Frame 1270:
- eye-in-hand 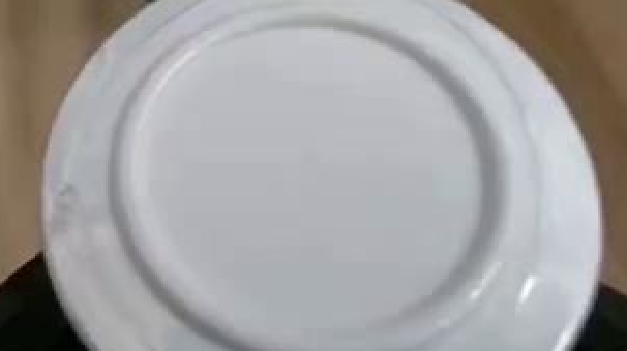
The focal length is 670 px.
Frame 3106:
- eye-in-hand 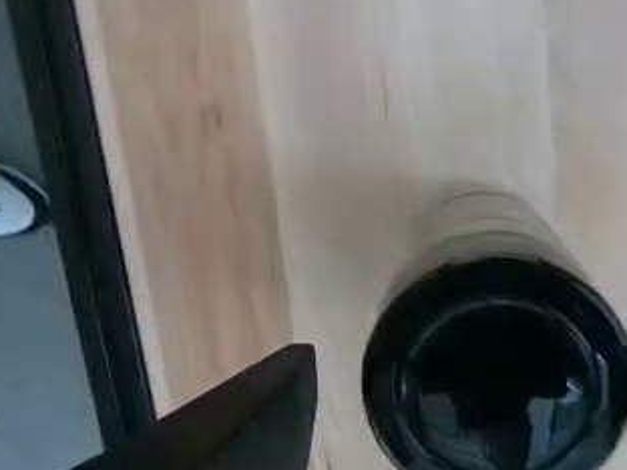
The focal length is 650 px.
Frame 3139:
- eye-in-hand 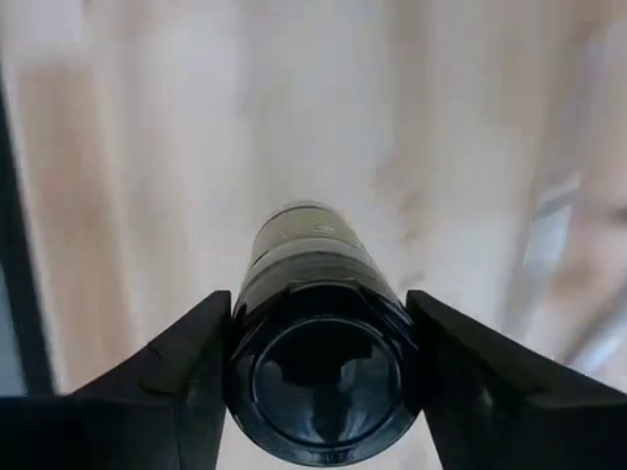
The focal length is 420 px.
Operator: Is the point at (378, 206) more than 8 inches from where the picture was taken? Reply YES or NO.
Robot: YES
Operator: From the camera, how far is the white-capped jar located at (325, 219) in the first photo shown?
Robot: It's roughly 2.6 inches from the lens.
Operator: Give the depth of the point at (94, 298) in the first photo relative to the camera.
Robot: Depth: 2.4 inches.
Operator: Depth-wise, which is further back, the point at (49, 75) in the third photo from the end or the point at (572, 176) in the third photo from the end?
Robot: It would be the point at (49, 75) in the third photo from the end.
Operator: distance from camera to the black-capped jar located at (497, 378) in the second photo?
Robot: Maybe 3.9 inches.
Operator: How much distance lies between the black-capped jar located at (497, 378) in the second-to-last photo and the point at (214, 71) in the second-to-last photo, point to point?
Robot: That's roughly 5.7 inches.
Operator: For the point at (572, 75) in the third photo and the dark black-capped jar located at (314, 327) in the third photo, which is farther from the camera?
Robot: The point at (572, 75) in the third photo, by depth.
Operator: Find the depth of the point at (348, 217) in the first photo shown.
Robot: It's 2.6 inches away.
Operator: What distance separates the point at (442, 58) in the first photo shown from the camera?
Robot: 2.8 inches.
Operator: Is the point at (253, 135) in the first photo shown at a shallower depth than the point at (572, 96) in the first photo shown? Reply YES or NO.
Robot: YES
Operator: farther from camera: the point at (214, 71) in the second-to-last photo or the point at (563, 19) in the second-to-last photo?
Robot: The point at (214, 71) in the second-to-last photo is the more distant one.
